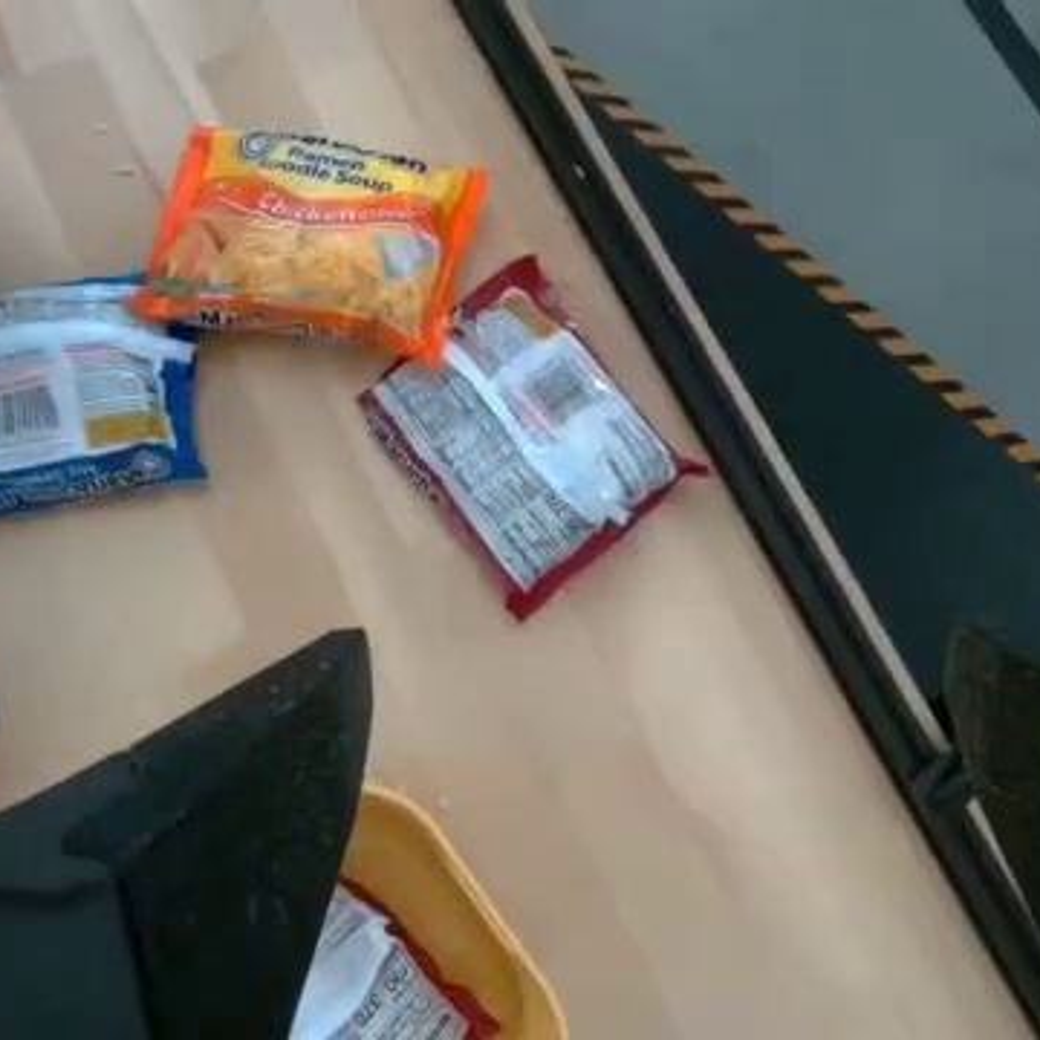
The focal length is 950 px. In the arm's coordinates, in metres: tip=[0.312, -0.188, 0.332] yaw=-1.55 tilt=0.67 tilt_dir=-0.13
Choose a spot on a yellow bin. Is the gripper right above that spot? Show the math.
Yellow bin: pixel (405, 865)
Going straight down, the gripper lands at: (499, 775)
Error right in the picture ≈ -0.039 m
Error up in the picture ≈ -0.036 m
Picture right, in the arm's axes = (cos(yaw), sin(yaw)) = (cos(-1.55), sin(-1.55)) = (0.021, -1.000)
Picture up, in the arm's axes = (-sin(yaw), cos(yaw)) = (1.000, 0.021)
Move = error right × picture right + error up × picture up = -0.039 × (0.021, -1.000) + (-0.036) × (1.000, 0.021) = (-0.037, 0.038) m
New position = tip + move = (0.312, -0.188) + (-0.037, 0.038) = (0.275, -0.150) m
Distance to move = √((-0.037)² + 0.038²) = 0.053 m
Lined up (within 0.02 m)? 0.053 ≥ 0.02, so no
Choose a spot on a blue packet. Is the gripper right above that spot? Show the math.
Blue packet: pixel (39, 388)
Going straight down, the gripper lands at: (499, 775)
Error right in the picture ≈ -0.208 m
Error up in the picture ≈ 0.159 m
Picture right, in the arm's axes = (cos(yaw), sin(yaw)) = (cos(-1.55), sin(-1.55)) = (0.021, -1.000)
Picture up, in the arm's axes = (-sin(yaw), cos(yaw)) = (1.000, 0.021)
Move = error right × picture right + error up × picture up = -0.208 × (0.021, -1.000) + 0.159 × (1.000, 0.021) = (0.155, 0.211) m
New position = tip + move = (0.312, -0.188) + (0.155, 0.211) = (0.467, 0.023) m
Distance to move = √(0.155² + 0.211²) = 0.262 m
Lined up (within 0.02 m)? 0.262 ≥ 0.02, so no
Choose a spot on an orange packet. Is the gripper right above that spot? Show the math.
Orange packet: pixel (316, 229)
Going straight down, the gripper lands at: (499, 775)
Error right in the picture ≈ -0.094 m
Error up in the picture ≈ 0.241 m
Picture right, in the arm's axes = (cos(yaw), sin(yaw)) = (cos(-1.55), sin(-1.55)) = (0.021, -1.000)
Picture up, in the arm's axes = (-sin(yaw), cos(yaw)) = (1.000, 0.021)
Move = error right × picture right + error up × picture up = -0.094 × (0.021, -1.000) + 0.241 × (1.000, 0.021) = (0.239, 0.099) m
New position = tip + move = (0.312, -0.188) + (0.239, 0.099) = (0.551, -0.089) m
Distance to move = √(0.239² + 0.099²) = 0.259 m
Lined up (within 0.02 m)? 0.259 ≥ 0.02, so no
